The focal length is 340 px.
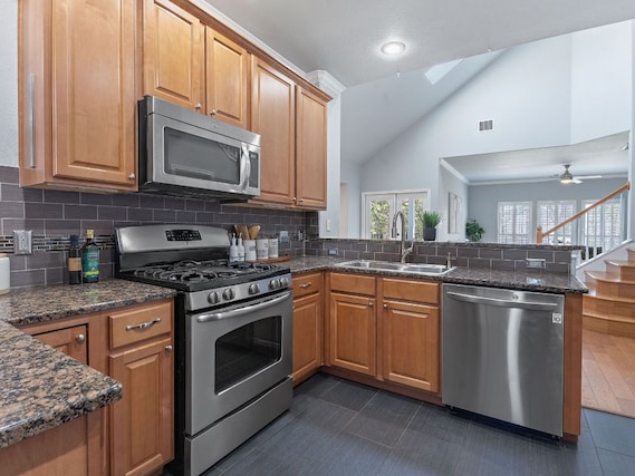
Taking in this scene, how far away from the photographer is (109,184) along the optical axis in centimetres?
166

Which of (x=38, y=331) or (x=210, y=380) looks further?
(x=210, y=380)

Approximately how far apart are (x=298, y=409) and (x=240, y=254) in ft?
3.75

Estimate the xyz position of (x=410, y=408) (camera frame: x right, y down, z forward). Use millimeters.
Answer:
(609, 1124, 2254)

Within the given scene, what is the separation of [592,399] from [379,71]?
308 centimetres

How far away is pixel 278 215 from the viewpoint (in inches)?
124

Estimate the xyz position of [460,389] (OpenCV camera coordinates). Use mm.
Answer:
(877, 932, 2105)

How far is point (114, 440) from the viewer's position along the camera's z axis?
53.6 inches

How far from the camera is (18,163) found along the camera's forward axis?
158 centimetres

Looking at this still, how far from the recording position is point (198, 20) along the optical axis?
6.58 feet

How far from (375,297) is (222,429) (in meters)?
1.26

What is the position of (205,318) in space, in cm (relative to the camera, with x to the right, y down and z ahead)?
(-52, 37, 159)

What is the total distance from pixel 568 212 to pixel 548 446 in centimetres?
940

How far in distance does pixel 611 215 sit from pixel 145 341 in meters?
9.73

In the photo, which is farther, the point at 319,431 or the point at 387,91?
the point at 387,91

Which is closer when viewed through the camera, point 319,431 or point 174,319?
point 174,319

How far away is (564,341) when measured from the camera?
184cm

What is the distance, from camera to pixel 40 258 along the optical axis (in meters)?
1.65

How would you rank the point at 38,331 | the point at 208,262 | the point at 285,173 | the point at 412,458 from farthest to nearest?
the point at 285,173
the point at 208,262
the point at 412,458
the point at 38,331

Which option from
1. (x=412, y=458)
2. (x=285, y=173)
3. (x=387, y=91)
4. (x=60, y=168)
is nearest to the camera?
(x=60, y=168)

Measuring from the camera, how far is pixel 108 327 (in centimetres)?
135

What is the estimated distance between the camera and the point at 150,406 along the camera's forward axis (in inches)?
58.4

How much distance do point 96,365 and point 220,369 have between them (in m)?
0.56
